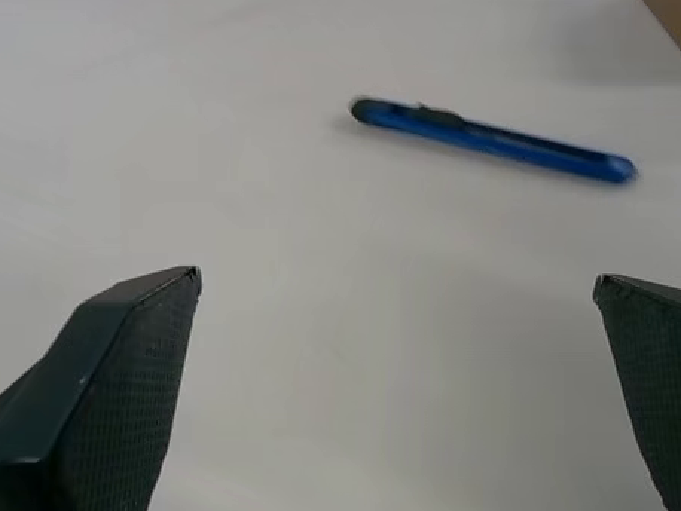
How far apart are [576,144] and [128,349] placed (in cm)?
24.4

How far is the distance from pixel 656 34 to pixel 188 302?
1.108ft

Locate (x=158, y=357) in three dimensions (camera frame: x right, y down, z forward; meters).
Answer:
(-0.025, 0.014, 0.082)

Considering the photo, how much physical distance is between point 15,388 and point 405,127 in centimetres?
22.5

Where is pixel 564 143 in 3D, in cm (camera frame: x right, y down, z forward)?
(9.4, -4.7, 24.2)

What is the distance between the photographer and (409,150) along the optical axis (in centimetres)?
27.4

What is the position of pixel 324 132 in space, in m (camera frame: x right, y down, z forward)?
(-0.008, -0.060, 0.289)

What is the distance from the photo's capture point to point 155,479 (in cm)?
8.1

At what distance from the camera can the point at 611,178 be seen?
237 millimetres

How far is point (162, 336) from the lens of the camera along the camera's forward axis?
0.084 meters

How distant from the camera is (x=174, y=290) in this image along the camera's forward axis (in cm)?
9.0

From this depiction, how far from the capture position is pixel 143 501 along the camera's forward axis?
7.6 centimetres

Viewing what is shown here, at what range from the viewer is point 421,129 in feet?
0.867

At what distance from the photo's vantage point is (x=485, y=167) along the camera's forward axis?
260 mm

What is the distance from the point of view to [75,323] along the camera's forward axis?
0.232 ft
